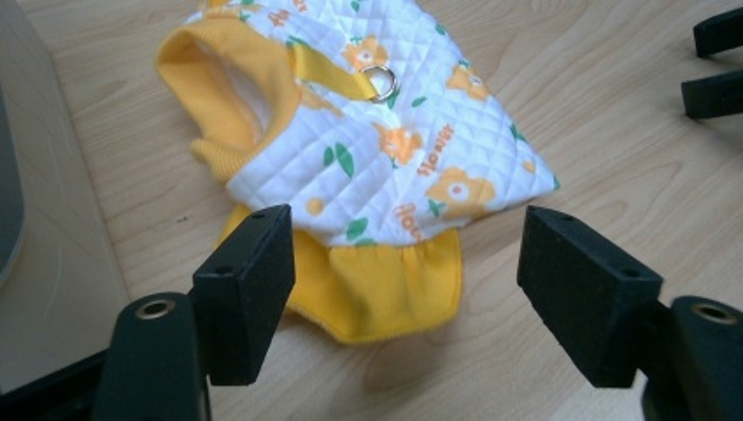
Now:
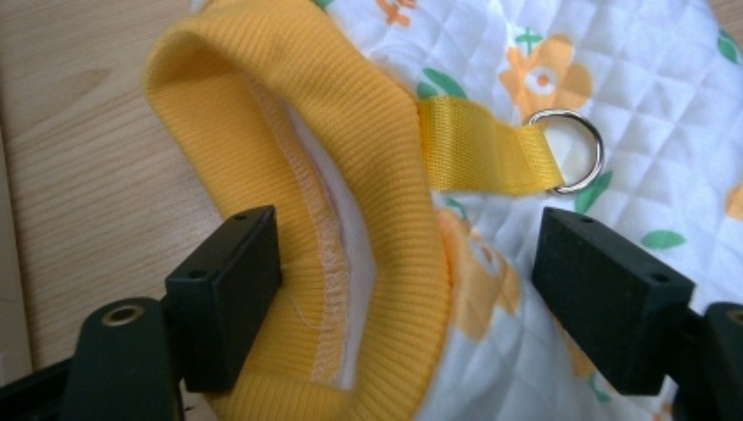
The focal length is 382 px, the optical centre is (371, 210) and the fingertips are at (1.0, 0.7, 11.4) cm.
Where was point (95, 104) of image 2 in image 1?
[118, 96]
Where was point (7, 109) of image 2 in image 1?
[67, 102]
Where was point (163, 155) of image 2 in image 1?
[163, 115]
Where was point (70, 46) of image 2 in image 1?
[102, 71]
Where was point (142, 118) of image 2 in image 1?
[148, 100]
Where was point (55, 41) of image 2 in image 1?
[92, 69]
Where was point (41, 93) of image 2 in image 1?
[86, 94]
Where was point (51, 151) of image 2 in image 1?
[96, 119]
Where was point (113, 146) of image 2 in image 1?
[132, 114]
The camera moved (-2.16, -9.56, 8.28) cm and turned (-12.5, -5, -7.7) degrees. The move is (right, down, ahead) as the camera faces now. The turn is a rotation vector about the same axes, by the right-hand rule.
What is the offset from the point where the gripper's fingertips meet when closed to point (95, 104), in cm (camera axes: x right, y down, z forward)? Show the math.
In image 1: (118, 96)
Lens distortion: small
With the camera's turn undone = (118, 96) rotated by (12.5, 5, 7.7) degrees = (164, -27)
Shift in y = -27 - 104 = -131 px
Pixels from centre = -27 - 210 = -237 px
Depth = (focal length · move down - pixels from centre · move ahead) / shift = (382 · (-9.56) - (-237) · 8.28) / (-131) = (-3651.92 - (-1962.36)) / (-131) = -1689.56 / (-131) = 12.9 cm
Right of the camera ≈ -9.5 cm
Down from the camera ≈ -3.6 cm
Offset = (right, down, depth) - fingertips = (-9.5, -3.6, 12.9) - (1.0, 0.7, 11.4) = (-10.5, -4.3, 1.5) cm
Would closing now pinch that exact spot? no
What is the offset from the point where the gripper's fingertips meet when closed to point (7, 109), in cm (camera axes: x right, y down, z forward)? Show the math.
In image 1: (67, 102)
Lens distortion: small
With the camera's turn undone = (67, 102) rotated by (12.5, 5, 7.7) degrees = (114, -26)
Shift in y = -26 - 109 = -135 px
Pixels from centre = -26 - 210 = -236 px
Depth = (focal length · move down - pixels from centre · move ahead) / shift = (382 · (-9.56) - (-236) · 8.28) / (-135) = (-3651.92 - (-1954.08)) / (-135) = -1697.84 / (-135) = 12.6 cm
Right of the camera = (x - centre x) · depth / focal length = (7 - 371) · 12.6 / 382 = -12.0 cm
Down from the camera = (y - centre y) · depth / focal length = (109 - 210) · 12.6 / 382 = -3.3 cm
Offset = (right, down, depth) - fingertips = (-12.0, -3.3, 12.6) - (1.0, 0.7, 11.4) = (-13.0, -4.0, 1.2) cm
Would closing now pinch that exact spot? no
